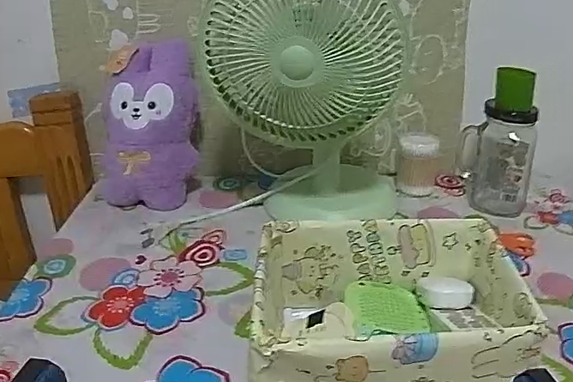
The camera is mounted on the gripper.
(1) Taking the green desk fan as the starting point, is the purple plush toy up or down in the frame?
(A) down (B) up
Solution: (A) down
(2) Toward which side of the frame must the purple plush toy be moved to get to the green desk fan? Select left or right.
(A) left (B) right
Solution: (B) right
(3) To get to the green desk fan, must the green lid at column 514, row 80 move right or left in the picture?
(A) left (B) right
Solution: (A) left
